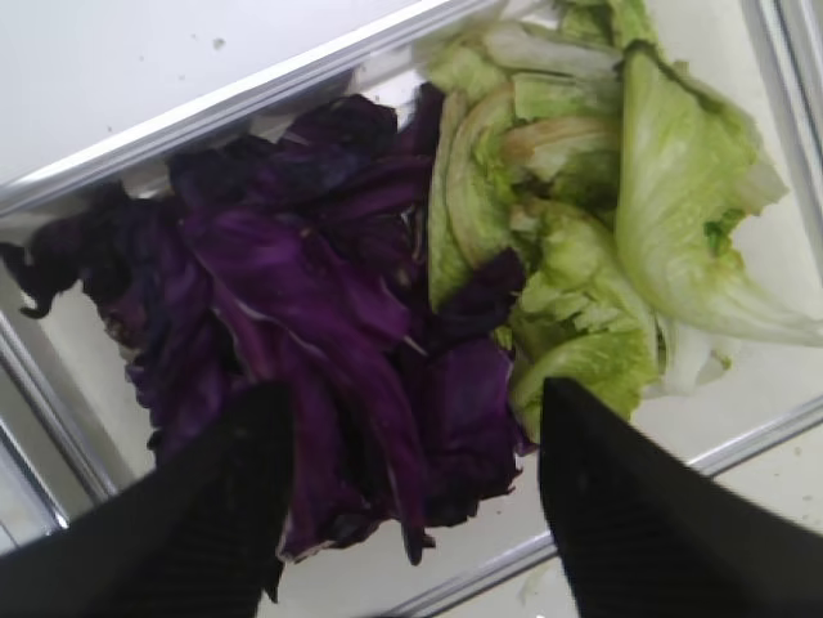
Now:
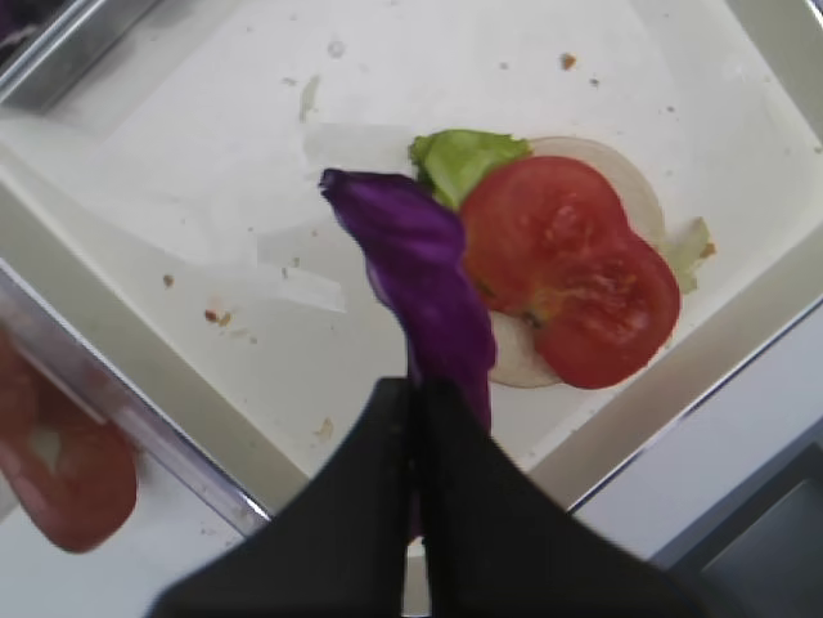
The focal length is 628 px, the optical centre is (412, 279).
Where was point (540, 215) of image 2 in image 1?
out of view
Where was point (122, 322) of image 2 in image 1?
out of view
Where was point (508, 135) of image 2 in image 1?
out of view
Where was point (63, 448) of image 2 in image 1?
out of view
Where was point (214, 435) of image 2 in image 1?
out of view
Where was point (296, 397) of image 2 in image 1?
out of view
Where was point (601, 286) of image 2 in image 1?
out of view
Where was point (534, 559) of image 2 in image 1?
on the gripper
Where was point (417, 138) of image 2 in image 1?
out of view
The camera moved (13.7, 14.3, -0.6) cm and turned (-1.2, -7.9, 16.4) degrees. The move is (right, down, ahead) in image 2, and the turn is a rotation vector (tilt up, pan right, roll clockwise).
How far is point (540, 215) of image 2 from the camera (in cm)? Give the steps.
Match in image 1: out of view, so can't triangulate
Depth ≈ 20.8 cm
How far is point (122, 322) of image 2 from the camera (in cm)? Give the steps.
Match in image 1: out of view, so can't triangulate
Depth ≈ 22.6 cm
